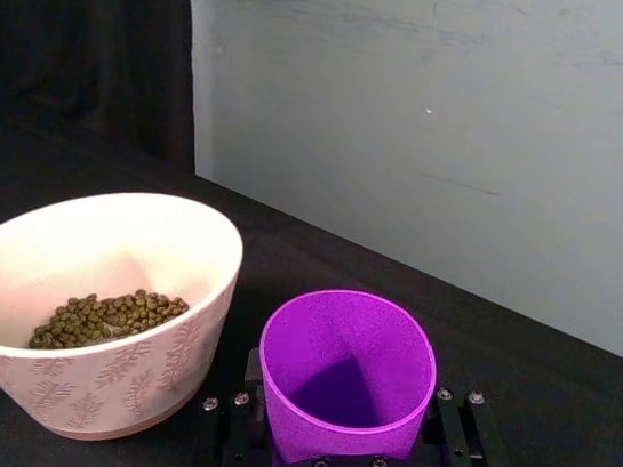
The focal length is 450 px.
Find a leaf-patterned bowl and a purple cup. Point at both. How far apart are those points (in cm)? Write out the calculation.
Leaf-patterned bowl: pixel (109, 246), depth: about 27.4 cm
Purple cup: pixel (348, 362), depth: about 15.9 cm
Difference across the image: about 13.9 cm
Depth difference = 27.4 - 15.9 = 11.5 cm
Distance = sqrt(difference across the image^2 + depth difference^2) = sqrt(13.9^2 + 11.5^2) = 18.0 cm
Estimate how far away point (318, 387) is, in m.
0.160
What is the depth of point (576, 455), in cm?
22.1
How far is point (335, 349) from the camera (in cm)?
16.0
